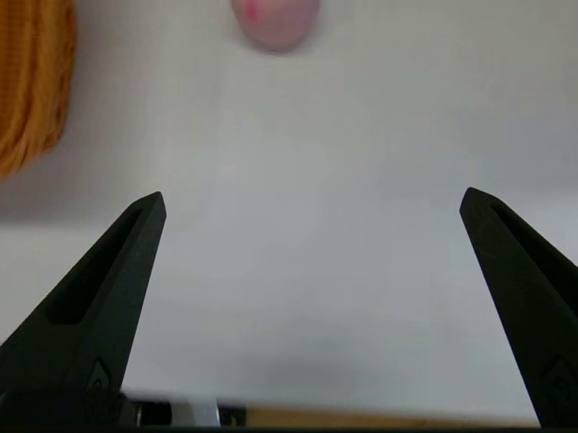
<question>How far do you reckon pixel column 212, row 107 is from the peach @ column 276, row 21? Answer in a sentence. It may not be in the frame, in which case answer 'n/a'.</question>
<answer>distance from pixel column 212, row 107 to the peach @ column 276, row 21 is roughly 7.8 cm</answer>
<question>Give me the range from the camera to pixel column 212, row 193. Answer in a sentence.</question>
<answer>The range from the camera to pixel column 212, row 193 is 29.3 cm.</answer>
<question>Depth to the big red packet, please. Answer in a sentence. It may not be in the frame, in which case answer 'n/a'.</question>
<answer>n/a</answer>
